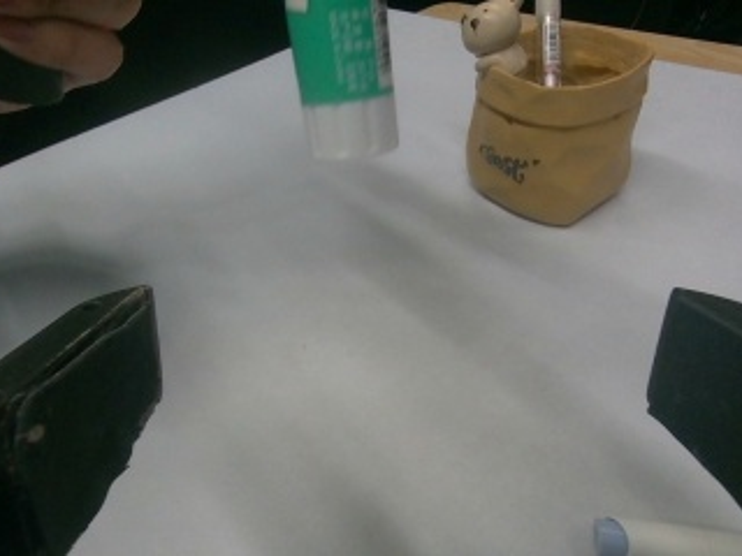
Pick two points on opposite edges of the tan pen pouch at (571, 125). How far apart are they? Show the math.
Physical size ≈ 7.7 cm
Opposite edges: (473, 104), (631, 139)
Size in the image = √((631 - 473)² + (139 - 104)²) = 162 px
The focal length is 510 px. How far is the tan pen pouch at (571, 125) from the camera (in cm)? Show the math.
Distance = focal length × physical size / size in the image = 510 × 7.7 / 162 = 24.2 cm
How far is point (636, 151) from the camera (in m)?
0.300
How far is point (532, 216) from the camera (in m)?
0.265
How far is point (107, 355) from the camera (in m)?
0.071
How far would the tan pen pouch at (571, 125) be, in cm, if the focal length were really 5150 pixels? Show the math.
Distance = focal length × physical size / size in the image = 5150 × 7.7 / 162 = 244.8 cm
